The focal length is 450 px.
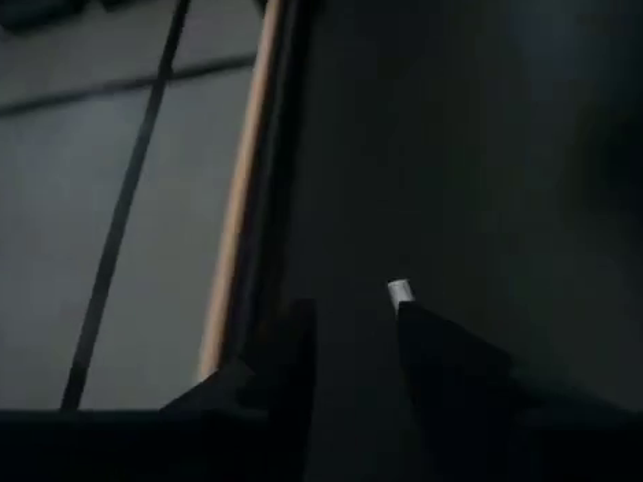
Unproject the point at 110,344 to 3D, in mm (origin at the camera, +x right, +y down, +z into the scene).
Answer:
(-678, 332, 1404)

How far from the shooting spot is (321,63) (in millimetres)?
335

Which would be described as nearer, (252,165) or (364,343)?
(364,343)

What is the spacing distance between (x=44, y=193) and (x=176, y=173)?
612mm

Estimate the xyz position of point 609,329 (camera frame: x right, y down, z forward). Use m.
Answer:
(0.135, 0.042, 0.209)

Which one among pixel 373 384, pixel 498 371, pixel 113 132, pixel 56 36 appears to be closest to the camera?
pixel 498 371

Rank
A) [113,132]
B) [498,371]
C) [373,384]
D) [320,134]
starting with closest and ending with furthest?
[498,371]
[373,384]
[320,134]
[113,132]

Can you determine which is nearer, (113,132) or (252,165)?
(252,165)

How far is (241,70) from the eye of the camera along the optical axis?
5.512ft

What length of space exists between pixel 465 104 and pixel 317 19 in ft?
0.491

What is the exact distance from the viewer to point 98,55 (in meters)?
1.974

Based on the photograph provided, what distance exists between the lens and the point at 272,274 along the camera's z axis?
275 mm

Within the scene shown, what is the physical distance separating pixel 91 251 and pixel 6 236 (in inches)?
19.53

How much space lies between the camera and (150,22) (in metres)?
1.930

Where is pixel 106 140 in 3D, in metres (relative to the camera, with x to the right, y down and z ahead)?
(-0.853, -0.399, 1.736)

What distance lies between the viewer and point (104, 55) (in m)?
1.957

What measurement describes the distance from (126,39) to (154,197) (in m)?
0.871

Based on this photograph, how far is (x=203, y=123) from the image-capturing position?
1635 mm

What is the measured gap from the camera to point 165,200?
155.5cm

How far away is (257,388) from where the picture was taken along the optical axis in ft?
0.207

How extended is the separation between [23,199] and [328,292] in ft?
6.433

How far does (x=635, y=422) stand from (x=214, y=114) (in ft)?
5.653
